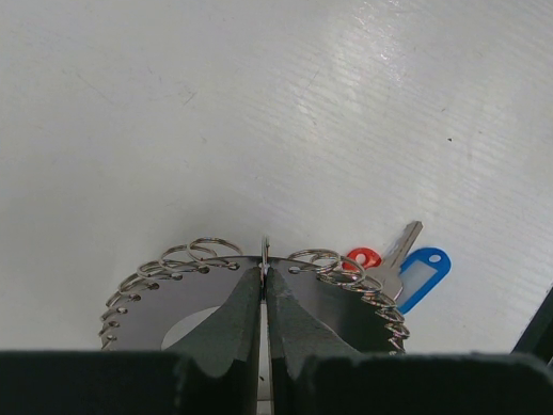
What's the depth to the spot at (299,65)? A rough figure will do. 22 centimetres, roughly.
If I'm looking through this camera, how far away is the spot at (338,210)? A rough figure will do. The depth is 23 centimetres.
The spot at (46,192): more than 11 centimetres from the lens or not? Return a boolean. true
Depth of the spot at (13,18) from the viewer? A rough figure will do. It's 22 centimetres away.
